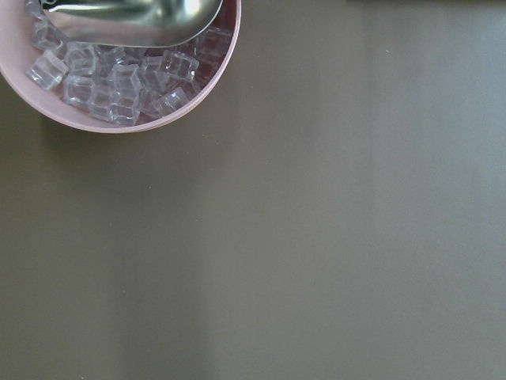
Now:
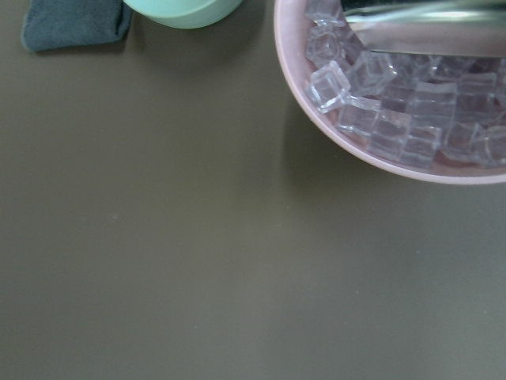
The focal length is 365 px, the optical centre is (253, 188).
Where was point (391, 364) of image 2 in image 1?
[142, 270]
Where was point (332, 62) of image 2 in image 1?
[47, 51]
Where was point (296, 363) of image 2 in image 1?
[74, 286]
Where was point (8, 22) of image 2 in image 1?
out of view
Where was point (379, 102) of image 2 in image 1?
[92, 79]
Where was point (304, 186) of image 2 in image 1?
[63, 149]
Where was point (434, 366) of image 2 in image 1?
[170, 264]
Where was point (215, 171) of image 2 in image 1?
out of view
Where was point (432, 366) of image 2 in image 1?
[169, 264]
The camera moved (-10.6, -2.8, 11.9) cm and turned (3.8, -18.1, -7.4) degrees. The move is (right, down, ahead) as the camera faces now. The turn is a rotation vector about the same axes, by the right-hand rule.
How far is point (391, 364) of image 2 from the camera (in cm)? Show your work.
Match in image 1: (142, 270)
Lens distortion: small
Without the rotation = (142, 270) rotated by (-3.8, 18.1, 7.4) degrees = (249, 284)
Disparity in x = 249 - 391 = -142 px
Pixels from centre = 249 - 253 = -4 px
Depth = (focal length × move right - pixels from centre × move ahead) / disparity = (365 × (-10.6) - (-4) × 11.9) / (-142) = (-3869 - (-47.6)) / (-142) = -3821.4 / (-142) = 26.9 cm
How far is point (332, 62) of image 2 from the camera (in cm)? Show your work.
Match in image 1: (47, 51)
Lens distortion: small
Without the rotation = (47, 51) rotated by (-3.8, 18.1, 7.4) degrees = (197, 76)
Disparity in x = 197 - 332 = -135 px
Pixels from centre = 197 - 253 = -56 px
Depth = (focal length × move right - pixels from centre × move ahead) / disparity = (365 × (-10.6) - (-56) × 11.9) / (-135) = (-3869 - (-666.4)) / (-135) = -3202.6 / (-135) = 23.7 cm
